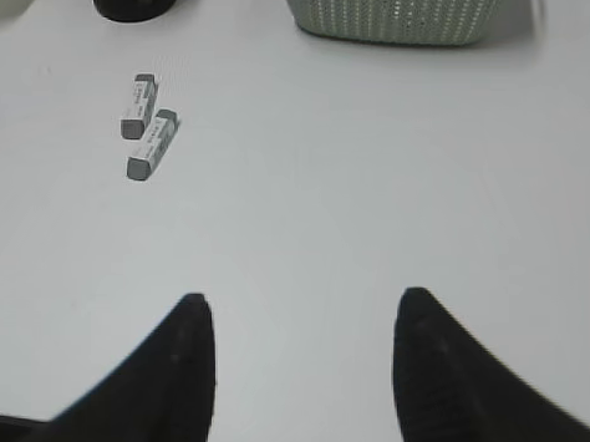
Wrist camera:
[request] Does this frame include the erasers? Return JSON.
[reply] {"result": true}
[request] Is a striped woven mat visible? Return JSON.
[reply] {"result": false}
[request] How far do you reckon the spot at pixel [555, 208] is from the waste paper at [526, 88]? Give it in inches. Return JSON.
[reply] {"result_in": null}
